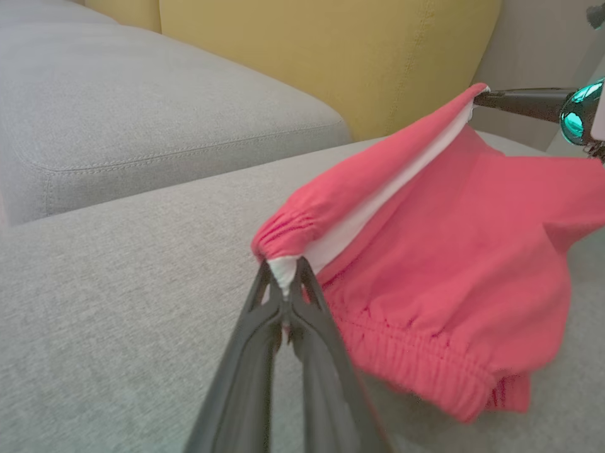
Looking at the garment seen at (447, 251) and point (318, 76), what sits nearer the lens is the garment seen at (447, 251).
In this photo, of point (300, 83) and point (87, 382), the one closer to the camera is point (87, 382).
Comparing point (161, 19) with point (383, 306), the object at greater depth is point (161, 19).
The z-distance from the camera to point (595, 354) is 167 mm.
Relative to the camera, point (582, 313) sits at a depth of 191 mm.
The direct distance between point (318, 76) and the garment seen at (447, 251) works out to 657 mm.
